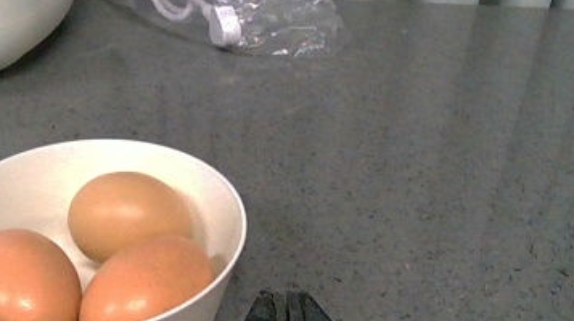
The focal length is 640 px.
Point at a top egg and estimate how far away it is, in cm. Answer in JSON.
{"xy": [121, 211], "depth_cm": 25.8}
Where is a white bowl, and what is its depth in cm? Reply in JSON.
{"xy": [24, 191], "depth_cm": 28.0}
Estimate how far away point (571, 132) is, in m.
0.411
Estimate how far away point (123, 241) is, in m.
0.255
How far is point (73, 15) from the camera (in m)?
0.573
